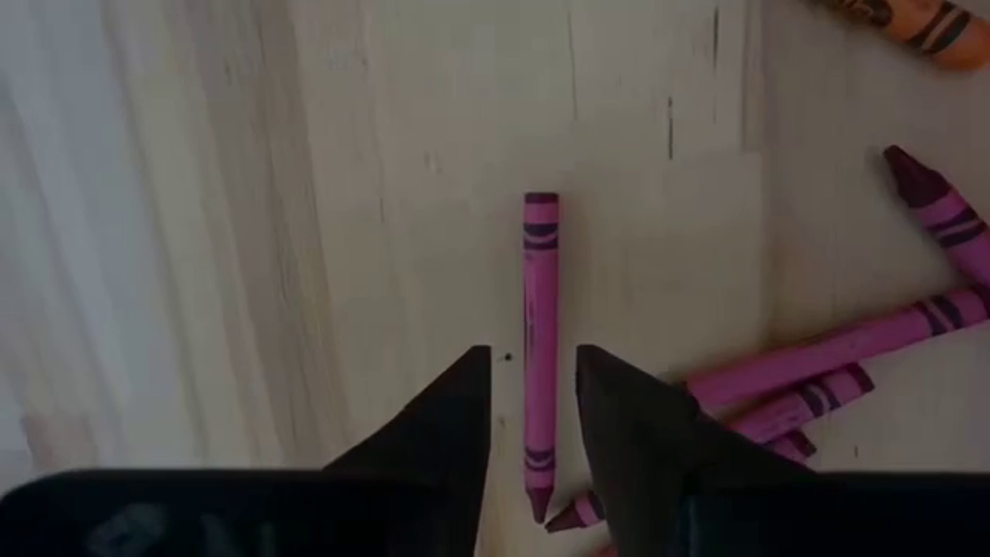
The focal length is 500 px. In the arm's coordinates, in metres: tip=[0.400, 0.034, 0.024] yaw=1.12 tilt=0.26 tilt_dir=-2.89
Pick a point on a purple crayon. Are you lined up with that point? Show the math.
Purple crayon: at (542, 218)
Going straight down, the gripper lands at: (551, 347)
Error right in the picture ≈ -0.002 m
Error up in the picture ≈ 0.032 m
Picture right, in the arm's axes = (cos(yaw), sin(yaw)) = (cos(1.12), sin(1.12)) = (0.436, 0.900)
Picture up, in the arm's axes = (-sin(yaw), cos(yaw)) = (-0.900, 0.436)
Move = error right · picture right + error up · picture up = -0.002 · (0.436, 0.900) + 0.032 · (-0.900, 0.436) = (-0.030, 0.012) m
Goal = tip + move = (0.400, 0.034) + (-0.030, 0.012) = (0.370, 0.046) m
Length of the move = √((-0.030)² + 0.012²) = 0.032 m
Lined up (within 0.02 m)? 0.032 ≥ 0.02, so no
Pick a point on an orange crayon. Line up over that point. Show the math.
Orange crayon: at (939, 39)
Going straight down, the gripper lands at: (551, 347)
Error right in the picture ≈ 0.080 m
Error up in the picture ≈ 0.070 m
Picture right, in the arm's axes = (cos(yaw), sin(yaw)) = (cos(1.12), sin(1.12)) = (0.436, 0.900)
Picture up, in the arm's axes = (-sin(yaw), cos(yaw)) = (-0.900, 0.436)
Move = error right · picture right + error up · picture up = 0.080 · (0.436, 0.900) + 0.070 · (-0.900, 0.436) = (-0.028, 0.103) m
Goal = tip + move = (0.400, 0.034) + (-0.028, 0.103) = (0.372, 0.137) m
Length of the move = √((-0.028)² + 0.103²) = 0.107 m
Already lined up (within 0.02 m)? 0.107 ≥ 0.02, so no
